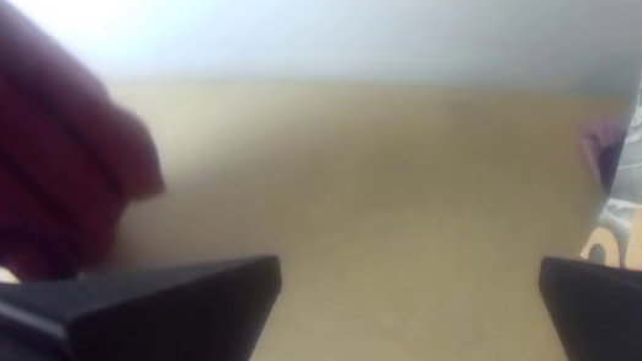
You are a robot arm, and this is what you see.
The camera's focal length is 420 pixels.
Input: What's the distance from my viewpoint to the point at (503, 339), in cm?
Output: around 23.6 cm
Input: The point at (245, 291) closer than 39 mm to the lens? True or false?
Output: false
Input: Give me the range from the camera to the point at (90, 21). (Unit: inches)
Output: around 26.9 in
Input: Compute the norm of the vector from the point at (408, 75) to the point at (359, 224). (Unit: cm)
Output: around 32.3 cm
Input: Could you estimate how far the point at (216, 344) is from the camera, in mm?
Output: around 82 mm
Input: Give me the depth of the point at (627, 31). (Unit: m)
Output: around 0.426 m
